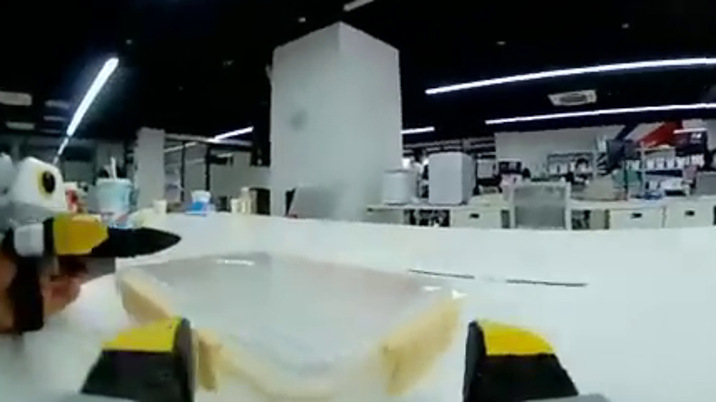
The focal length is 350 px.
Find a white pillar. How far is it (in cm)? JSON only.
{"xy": [336, 85], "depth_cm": 334.0}
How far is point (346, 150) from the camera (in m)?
3.243
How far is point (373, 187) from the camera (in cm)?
344.4
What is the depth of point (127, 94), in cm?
504.9
